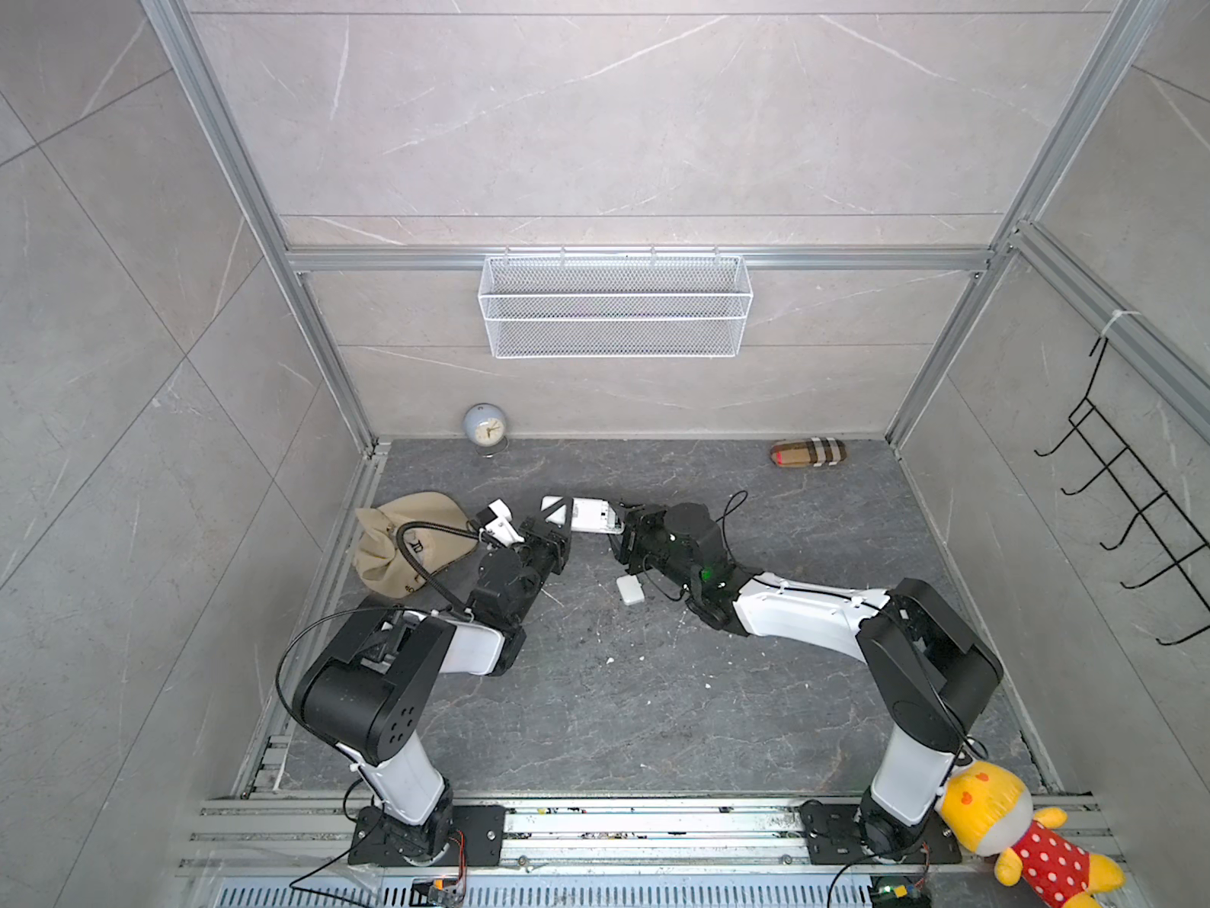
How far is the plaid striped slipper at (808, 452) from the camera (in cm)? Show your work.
Physical size: about 16.0 cm
Opposite edges: (769, 452), (846, 452)
Apparent size = 846 - 769 = 77 px
Focal length: about 560 px
Distance from the camera = focal length * physical size / apparent size = 560 * 16.0 / 77 = 116.4 cm
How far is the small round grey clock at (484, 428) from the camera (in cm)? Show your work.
Physical size: about 12.2 cm
Opposite edges: (484, 400), (484, 457)
Apparent size = 457 - 400 = 57 px
Distance from the camera = focal length * physical size / apparent size = 560 * 12.2 / 57 = 119.9 cm
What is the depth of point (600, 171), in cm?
83.6
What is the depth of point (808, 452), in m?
1.163
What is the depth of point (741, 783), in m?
0.797
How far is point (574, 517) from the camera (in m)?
0.850
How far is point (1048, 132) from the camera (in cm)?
80.8
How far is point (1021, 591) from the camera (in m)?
0.930
